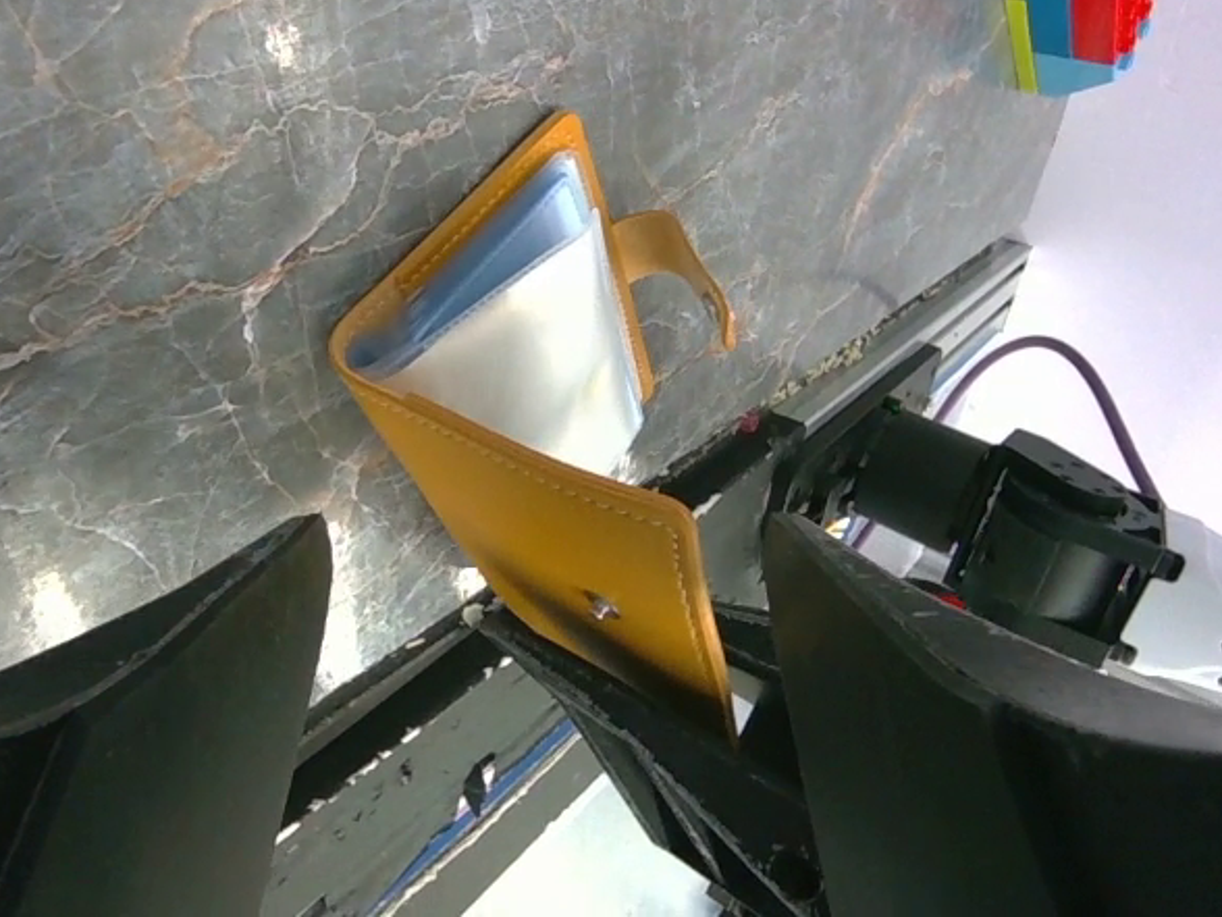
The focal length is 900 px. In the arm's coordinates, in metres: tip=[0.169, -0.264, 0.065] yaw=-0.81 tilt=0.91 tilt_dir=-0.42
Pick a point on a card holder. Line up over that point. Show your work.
Card holder: pixel (582, 543)
Where the gripper would land: (321, 410)
Error right in the image ≈ 0.014 m
Error up in the image ≈ -0.014 m
Image right, in the arm's axes = (cos(yaw), sin(yaw)) = (cos(-0.81), sin(-0.81)) = (0.689, -0.724)
Image up, in the arm's axes = (-sin(yaw), cos(yaw)) = (0.724, 0.689)
Move = error right * image right + error up * image up = 0.014 * (0.689, -0.724) + (-0.014) * (0.724, 0.689) = (0.000, -0.020) m
New position = tip + move = (0.169, -0.264) + (0.000, -0.020) = (0.169, -0.284) m
Length of the move = sqrt(0.000^2 + (-0.020)^2) = 0.02000 m
Lined up before moving (within 0.02 m)? 0.02000 >= 0.02, so no
